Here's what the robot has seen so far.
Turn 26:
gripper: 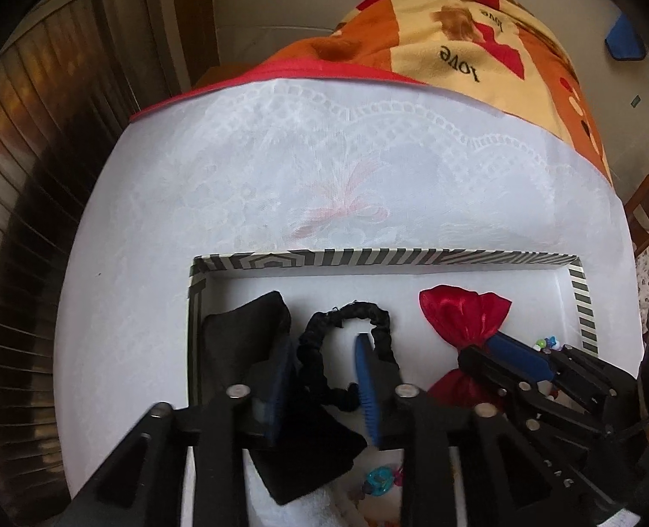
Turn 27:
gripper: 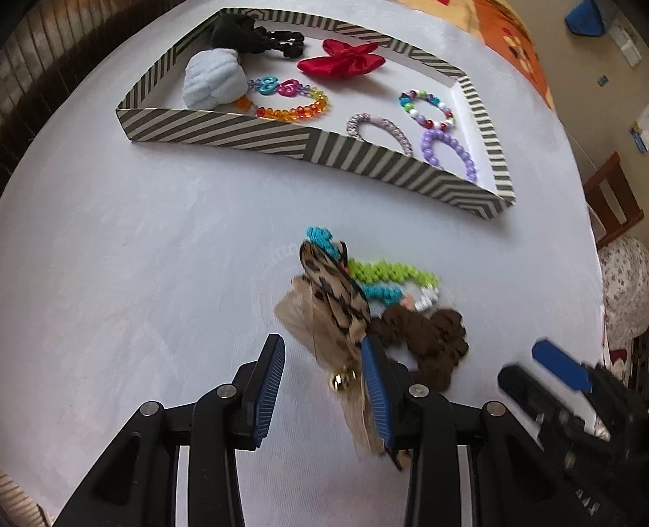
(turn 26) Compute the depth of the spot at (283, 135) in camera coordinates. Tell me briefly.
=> About 171 mm.
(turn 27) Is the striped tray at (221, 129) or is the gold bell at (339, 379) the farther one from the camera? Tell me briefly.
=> The striped tray is more distant.
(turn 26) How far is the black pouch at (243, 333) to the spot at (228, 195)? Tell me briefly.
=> It comes to 101 mm.
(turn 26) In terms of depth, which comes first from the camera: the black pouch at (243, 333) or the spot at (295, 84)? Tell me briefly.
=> The black pouch at (243, 333) is the nearer one.
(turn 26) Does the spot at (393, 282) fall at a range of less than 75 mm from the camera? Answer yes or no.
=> No.
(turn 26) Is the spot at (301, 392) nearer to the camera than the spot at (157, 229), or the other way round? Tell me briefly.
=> The spot at (301, 392) is in front.
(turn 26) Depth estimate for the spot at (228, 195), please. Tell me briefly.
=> 170 mm.
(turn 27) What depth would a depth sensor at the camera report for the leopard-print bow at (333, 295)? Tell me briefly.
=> Roughly 125 mm.
